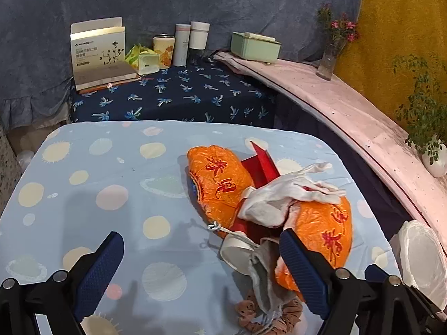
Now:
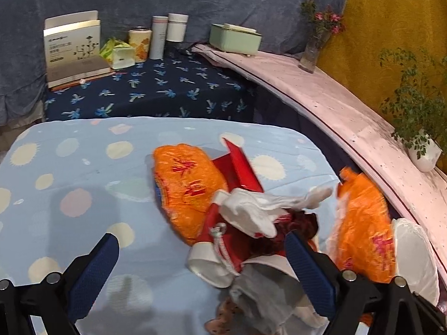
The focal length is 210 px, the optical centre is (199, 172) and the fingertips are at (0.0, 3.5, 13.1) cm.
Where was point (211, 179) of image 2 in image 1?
[240, 178]
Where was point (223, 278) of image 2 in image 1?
[249, 267]
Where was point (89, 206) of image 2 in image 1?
[125, 200]
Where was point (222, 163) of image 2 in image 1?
[249, 164]
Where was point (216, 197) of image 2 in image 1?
[246, 194]
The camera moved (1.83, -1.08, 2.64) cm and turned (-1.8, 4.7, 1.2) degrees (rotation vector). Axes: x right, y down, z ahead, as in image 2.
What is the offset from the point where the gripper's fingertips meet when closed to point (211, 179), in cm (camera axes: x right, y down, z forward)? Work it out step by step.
In image 1: (240, 178)
Lens distortion: too large to triangulate
Depth by eye: about 26.4 cm
Right of the camera = (x - centre x) * depth / focal length = (211 - 199) * 26.4 / 210 = 1.5 cm
Down from the camera = (y - centre y) * depth / focal length = (179 - 172) * 26.4 / 210 = 0.9 cm
Offset = (right, down, depth) - fingertips = (1.5, 0.9, 26.4) - (0.0, 3.5, 13.1) = (1.5, -2.6, 13.3) cm
Would closing now pinch that exact spot? no
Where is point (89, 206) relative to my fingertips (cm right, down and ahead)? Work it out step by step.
In image 1: (125, 200)
Lens distortion: too large to triangulate
Depth by eye: about 24.2 cm
Right of the camera: about -14.3 cm
Down from the camera: about 4.4 cm
Offset = (right, down, depth) - fingertips = (-14.3, 4.4, 24.2) - (0.0, 3.5, 13.1) = (-14.3, 0.9, 11.1) cm
Would closing now pinch that exact spot? no
